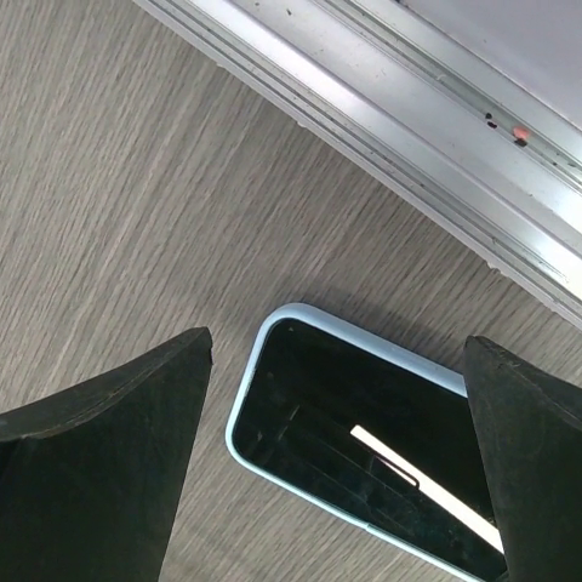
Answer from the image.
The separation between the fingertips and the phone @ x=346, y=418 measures 1.9in.
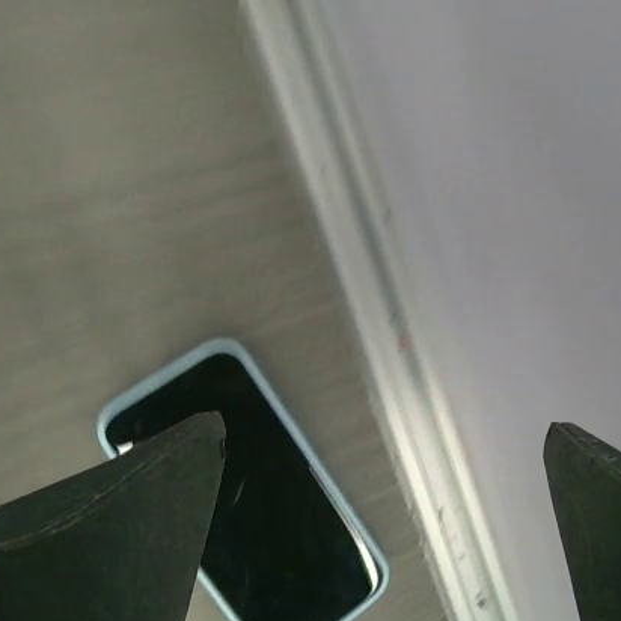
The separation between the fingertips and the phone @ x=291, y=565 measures 6.8in.
